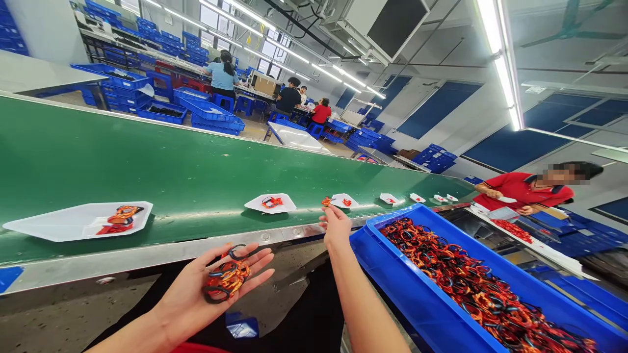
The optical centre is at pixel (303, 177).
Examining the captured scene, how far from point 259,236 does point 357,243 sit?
24.2 centimetres

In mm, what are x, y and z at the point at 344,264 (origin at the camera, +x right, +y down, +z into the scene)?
(75, 214, 284)

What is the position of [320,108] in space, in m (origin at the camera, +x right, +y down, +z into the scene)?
(0.394, -2.268, 3.796)

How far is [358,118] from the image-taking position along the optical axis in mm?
5584

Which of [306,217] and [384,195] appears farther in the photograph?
[384,195]

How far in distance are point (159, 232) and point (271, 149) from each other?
589mm

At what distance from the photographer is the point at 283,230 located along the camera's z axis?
1.238 ft

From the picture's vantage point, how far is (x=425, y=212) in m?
0.605

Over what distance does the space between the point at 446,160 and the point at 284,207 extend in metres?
9.827

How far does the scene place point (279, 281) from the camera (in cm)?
86.5

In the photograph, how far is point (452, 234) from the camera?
552 mm

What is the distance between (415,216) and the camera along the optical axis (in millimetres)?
627

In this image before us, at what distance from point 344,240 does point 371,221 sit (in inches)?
3.72

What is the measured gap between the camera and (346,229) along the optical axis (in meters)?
0.340

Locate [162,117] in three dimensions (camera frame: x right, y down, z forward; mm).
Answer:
(-1884, -1069, 2037)

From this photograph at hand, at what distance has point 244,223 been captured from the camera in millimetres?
360

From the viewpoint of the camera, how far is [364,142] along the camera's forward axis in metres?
4.461

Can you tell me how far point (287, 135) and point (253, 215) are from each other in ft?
12.849

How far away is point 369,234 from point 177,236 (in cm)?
38.9
